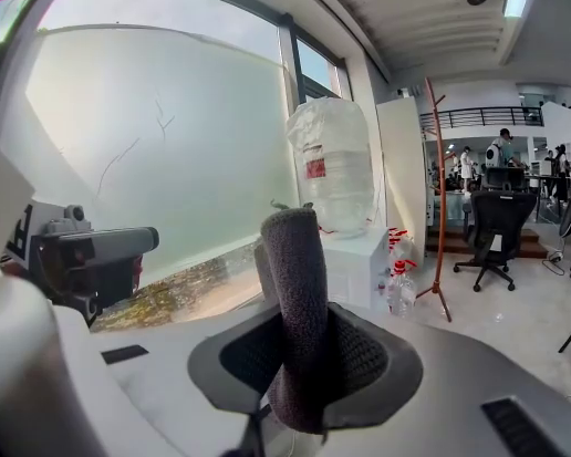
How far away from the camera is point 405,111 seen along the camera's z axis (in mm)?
1209

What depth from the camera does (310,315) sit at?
0.090 m

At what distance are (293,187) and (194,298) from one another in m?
0.961

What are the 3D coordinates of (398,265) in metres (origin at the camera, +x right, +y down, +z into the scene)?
(0.740, 0.249, 0.940)

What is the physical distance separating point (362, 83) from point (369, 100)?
0.234 meters

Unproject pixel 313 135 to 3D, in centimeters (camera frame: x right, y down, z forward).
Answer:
(8.3, -29.2, 47.6)

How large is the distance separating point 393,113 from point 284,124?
4.020 feet

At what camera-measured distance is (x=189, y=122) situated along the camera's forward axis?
69.1 cm

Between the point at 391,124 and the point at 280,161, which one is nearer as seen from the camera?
the point at 280,161

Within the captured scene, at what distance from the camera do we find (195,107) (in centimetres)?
69.4

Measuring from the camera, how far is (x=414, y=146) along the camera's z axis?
50.25 inches

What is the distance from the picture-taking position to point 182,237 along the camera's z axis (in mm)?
733

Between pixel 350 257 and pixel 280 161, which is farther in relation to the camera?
pixel 280 161

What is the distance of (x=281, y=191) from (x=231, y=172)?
36.9cm

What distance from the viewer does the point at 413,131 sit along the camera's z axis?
1.230m

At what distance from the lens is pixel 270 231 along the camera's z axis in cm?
9.9

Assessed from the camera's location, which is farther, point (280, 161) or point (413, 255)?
point (413, 255)

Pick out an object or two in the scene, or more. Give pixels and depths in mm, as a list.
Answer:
- cloth (292, 299): 92 mm
